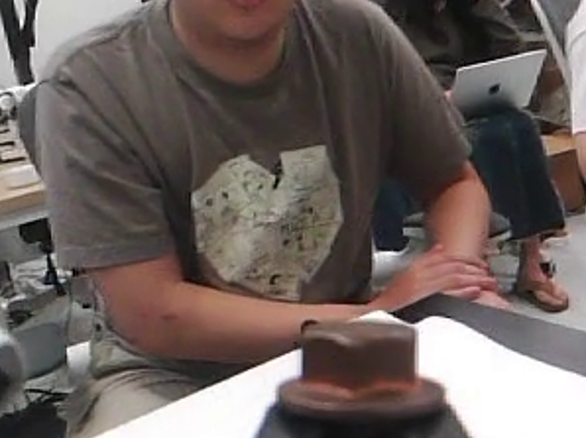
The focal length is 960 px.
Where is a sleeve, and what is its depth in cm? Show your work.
Pixel: (105, 199)
Opposite edges: (77, 83), (119, 265)
Span in the image = √((119 − 77)² + (265 − 83)²) = 187 px
True span ≈ 19.4 cm
Depth = focal length × true span / span in the image = 960 × 19.4 / 187 = 99.6 cm
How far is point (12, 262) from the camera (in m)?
3.499
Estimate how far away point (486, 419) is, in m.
0.668
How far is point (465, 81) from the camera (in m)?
2.912
